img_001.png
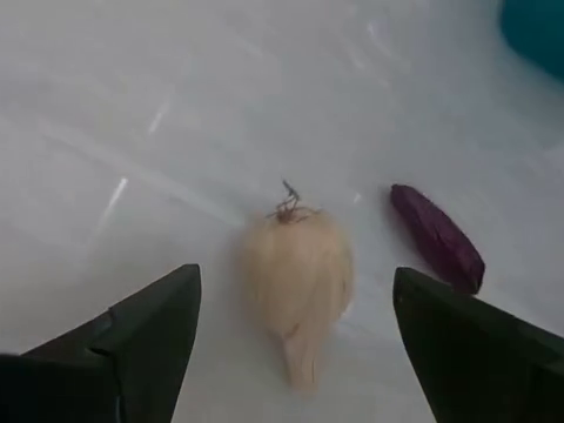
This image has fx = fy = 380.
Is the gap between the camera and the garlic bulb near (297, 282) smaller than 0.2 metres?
Yes
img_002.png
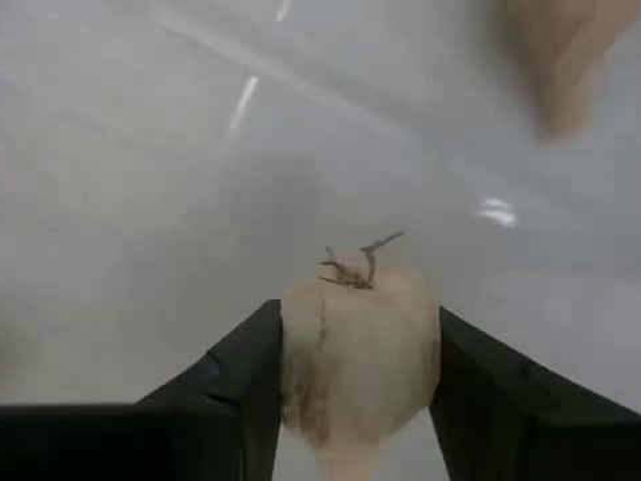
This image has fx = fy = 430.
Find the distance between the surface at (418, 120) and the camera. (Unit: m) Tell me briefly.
0.138 metres from the camera.
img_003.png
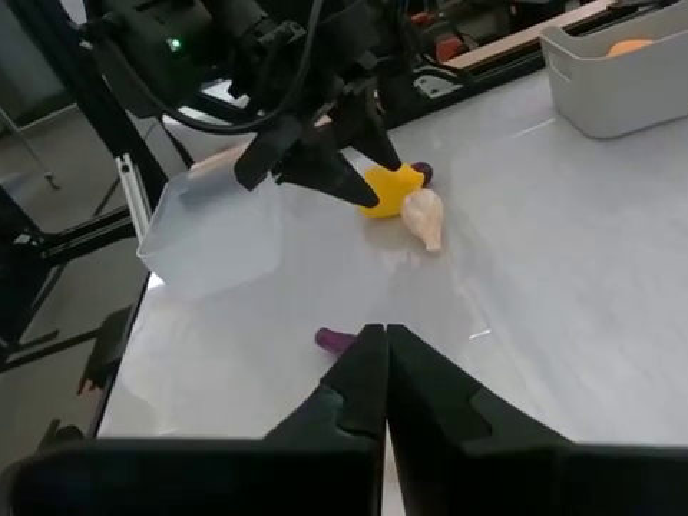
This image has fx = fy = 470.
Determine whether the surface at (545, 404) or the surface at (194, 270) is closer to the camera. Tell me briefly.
The surface at (545, 404), by the look of it.
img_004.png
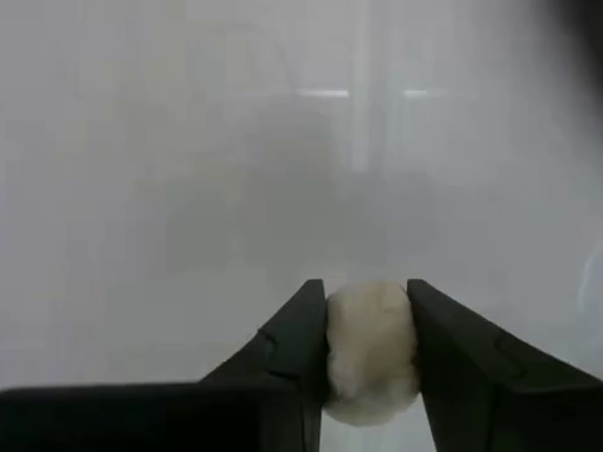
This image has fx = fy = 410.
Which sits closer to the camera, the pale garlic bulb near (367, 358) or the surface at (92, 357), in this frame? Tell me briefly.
The pale garlic bulb near (367, 358) sits closer.
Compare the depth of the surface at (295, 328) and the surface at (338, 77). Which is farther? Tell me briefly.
The surface at (338, 77) is further away.
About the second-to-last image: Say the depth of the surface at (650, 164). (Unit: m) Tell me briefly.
I'd estimate 0.389 metres.
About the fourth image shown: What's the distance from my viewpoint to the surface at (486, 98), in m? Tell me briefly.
0.144 metres or so.
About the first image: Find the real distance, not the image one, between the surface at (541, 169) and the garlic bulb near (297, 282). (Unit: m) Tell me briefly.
I get 0.180 metres.
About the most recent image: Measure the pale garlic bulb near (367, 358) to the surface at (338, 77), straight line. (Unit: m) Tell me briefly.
The distance is about 0.098 metres.
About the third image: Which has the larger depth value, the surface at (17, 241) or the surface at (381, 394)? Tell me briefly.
The surface at (17, 241) is deeper.
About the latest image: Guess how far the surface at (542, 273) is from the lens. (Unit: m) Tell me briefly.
It's about 0.158 metres away.
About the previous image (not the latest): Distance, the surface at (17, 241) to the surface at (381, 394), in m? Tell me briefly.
Best guess: 0.755 metres.
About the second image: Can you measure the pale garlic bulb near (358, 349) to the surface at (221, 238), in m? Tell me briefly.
That's roughly 0.068 metres.
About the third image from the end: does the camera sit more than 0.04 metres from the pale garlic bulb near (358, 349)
Yes
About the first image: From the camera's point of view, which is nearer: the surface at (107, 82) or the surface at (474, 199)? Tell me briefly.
The surface at (107, 82) is closer to the camera.
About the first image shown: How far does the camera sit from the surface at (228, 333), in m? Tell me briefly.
Close to 0.147 metres.
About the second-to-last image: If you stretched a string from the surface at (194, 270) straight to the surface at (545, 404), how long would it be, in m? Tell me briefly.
Close to 0.322 metres.
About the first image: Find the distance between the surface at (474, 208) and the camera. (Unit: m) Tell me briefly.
Close to 0.200 metres.
